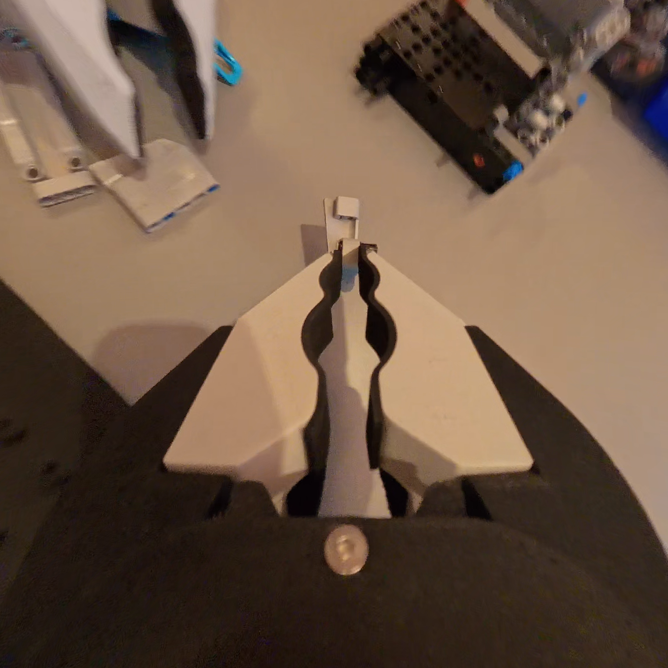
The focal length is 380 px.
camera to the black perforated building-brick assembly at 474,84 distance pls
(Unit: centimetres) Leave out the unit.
18.2
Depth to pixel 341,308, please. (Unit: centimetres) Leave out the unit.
18.6
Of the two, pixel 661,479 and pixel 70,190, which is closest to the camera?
pixel 70,190
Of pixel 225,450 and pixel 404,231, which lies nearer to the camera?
pixel 225,450
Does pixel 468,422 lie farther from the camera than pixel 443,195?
Nope.
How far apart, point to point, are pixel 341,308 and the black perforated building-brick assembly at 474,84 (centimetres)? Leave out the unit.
13.9
